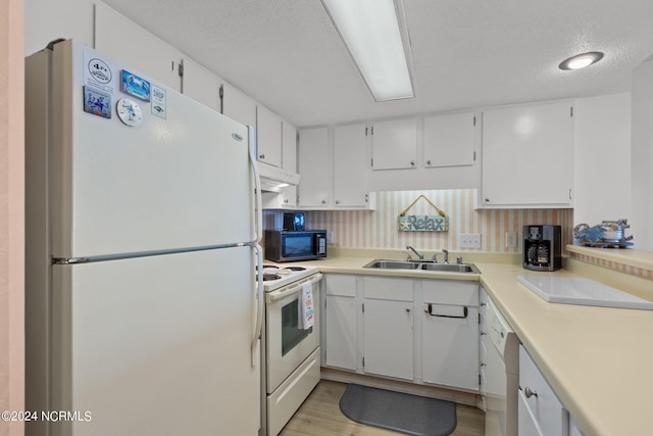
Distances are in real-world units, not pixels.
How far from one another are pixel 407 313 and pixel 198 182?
1.72m

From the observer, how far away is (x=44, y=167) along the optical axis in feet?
2.43

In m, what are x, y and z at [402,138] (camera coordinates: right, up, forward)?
(0.63, 0.66, 2.59)

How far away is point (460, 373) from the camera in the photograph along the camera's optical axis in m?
2.08

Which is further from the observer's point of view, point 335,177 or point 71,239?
point 335,177

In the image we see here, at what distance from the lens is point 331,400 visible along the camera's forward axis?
2158 millimetres

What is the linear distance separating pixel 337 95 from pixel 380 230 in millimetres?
1308

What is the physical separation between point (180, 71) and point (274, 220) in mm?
1646

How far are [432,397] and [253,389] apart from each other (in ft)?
4.61

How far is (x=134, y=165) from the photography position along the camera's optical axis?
0.86 meters

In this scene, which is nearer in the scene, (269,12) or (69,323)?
(69,323)

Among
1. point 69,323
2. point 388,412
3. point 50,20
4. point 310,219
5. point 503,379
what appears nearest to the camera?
point 69,323

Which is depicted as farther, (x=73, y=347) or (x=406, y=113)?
(x=406, y=113)

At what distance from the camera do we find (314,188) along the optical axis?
2850 millimetres

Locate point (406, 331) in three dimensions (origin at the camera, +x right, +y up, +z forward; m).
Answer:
(0.57, -0.80, 2.21)

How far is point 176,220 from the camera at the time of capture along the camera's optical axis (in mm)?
994

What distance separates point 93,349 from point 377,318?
183cm

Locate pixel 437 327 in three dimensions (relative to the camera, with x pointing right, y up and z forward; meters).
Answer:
(0.76, -0.75, 2.14)

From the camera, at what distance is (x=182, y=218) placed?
1.02 meters

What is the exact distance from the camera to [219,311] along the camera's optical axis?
3.90ft

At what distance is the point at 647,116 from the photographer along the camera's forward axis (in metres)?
1.84

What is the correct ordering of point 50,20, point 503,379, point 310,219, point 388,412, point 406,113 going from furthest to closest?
1. point 310,219
2. point 406,113
3. point 388,412
4. point 503,379
5. point 50,20

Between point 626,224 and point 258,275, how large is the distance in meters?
2.20
